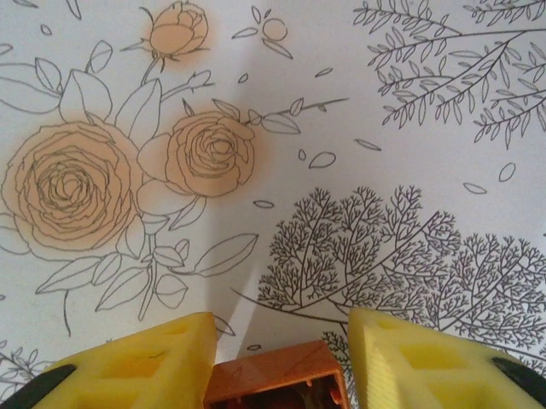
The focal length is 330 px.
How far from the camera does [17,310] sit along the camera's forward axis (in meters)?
0.093

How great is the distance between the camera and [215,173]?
0.326 ft

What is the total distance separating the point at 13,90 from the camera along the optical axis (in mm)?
98

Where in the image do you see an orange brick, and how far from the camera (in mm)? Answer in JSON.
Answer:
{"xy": [273, 379], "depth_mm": 83}

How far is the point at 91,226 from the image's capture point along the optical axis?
0.096 metres

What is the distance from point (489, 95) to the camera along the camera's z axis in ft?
0.350

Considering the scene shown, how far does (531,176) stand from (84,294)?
0.465 ft

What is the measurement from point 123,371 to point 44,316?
4.1 cm

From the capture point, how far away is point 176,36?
0.335 ft

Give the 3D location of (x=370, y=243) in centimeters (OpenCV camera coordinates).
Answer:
(2.9, 1.2, 10.1)

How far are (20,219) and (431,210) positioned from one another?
122mm

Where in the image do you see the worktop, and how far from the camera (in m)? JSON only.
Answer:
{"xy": [384, 128], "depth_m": 0.104}

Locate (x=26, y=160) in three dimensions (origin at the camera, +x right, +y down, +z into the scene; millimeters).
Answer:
(-73, -13, 96)

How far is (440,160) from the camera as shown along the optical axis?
0.341 feet

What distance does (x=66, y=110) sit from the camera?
98 mm

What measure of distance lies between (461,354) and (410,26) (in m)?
0.097
